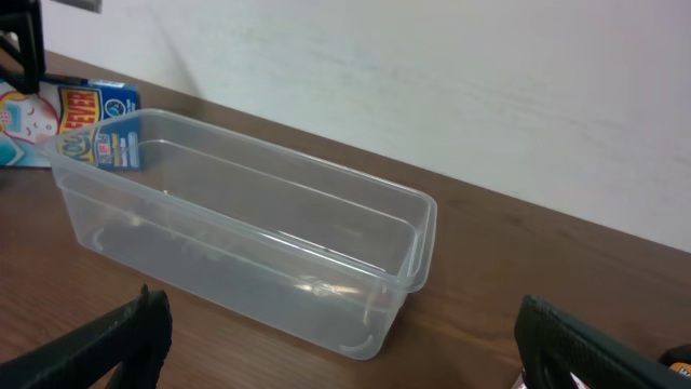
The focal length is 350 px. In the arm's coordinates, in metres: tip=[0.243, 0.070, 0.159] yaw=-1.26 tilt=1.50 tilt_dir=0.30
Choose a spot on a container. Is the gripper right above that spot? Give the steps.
Container: pixel (255, 244)
Where the gripper would land: below the picture
Offset right in the picture ≈ -0.051 m
Offset up in the picture ≈ 0.129 m
Picture right, in the arm's axes = (cos(yaw), sin(yaw)) = (cos(-1.26), sin(-1.26)) = (0.306, -0.952)
Picture up, in the arm's axes = (-sin(yaw), cos(yaw)) = (0.952, 0.306)
Move = offset right · picture right + offset up · picture up = -0.051 · (0.306, -0.952) + 0.129 · (0.952, 0.306) = (0.107, 0.088) m
Target = tip + move = (0.243, 0.070) + (0.107, 0.088) = (0.350, 0.158) m
Length of the move = √(0.107² + 0.088²) = 0.139 m
Lined up (within 0.02 m)? 0.139 ≥ 0.02, so no
